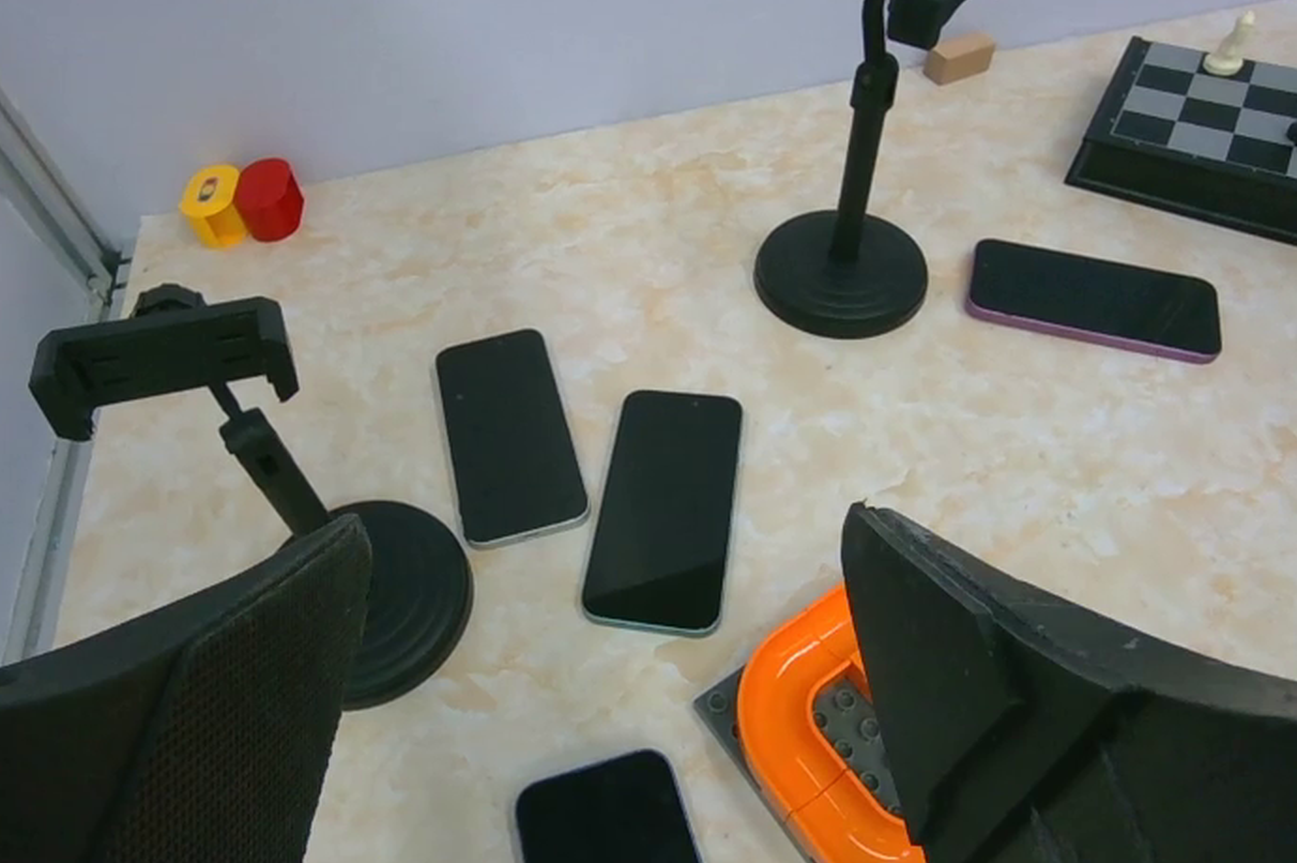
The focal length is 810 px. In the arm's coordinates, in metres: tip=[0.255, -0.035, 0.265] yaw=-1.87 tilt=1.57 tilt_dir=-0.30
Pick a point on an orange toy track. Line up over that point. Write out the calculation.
Orange toy track: at (821, 800)
Going straight down, the gripper lands at: (664, 845)
Error right in the picture ≈ 0.064 m
Error up in the picture ≈ 0.012 m
Picture right, in the arm's axes = (cos(yaw), sin(yaw)) = (cos(-1.87), sin(-1.87)) = (-0.295, -0.956)
Picture up, in the arm's axes = (-sin(yaw), cos(yaw)) = (0.956, -0.295)
Move = error right × picture right + error up × picture up = 0.064 × (-0.295, -0.956) + 0.012 × (0.956, -0.295) = (-0.007, -0.065) m
Goal = tip + move = (0.255, -0.035) + (-0.007, -0.065) = (0.248, -0.100) m
Distance to move = √((-0.007)² + (-0.065)²) = 0.065 m
Lined up before moving (within 0.02 m)? 0.065 ≥ 0.02, so no
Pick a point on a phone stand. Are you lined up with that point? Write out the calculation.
Phone stand: at (190, 344)
Going straight down, the gripper lands at: (664, 845)
Error right in the picture ≈ -0.140 m
Error up in the picture ≈ 0.104 m
Picture right, in the arm's axes = (cos(yaw), sin(yaw)) = (cos(-1.87), sin(-1.87)) = (-0.295, -0.956)
Picture up, in the arm's axes = (-sin(yaw), cos(yaw)) = (0.956, -0.295)
Move = error right × picture right + error up × picture up = -0.140 × (-0.295, -0.956) + 0.104 × (0.956, -0.295) = (0.141, 0.103) m
Goal = tip + move = (0.255, -0.035) + (0.141, 0.103) = (0.396, 0.068) m
Distance to move = √(0.141² + 0.103²) = 0.175 m
Lined up (within 0.02 m)? 0.175 ≥ 0.02, so no
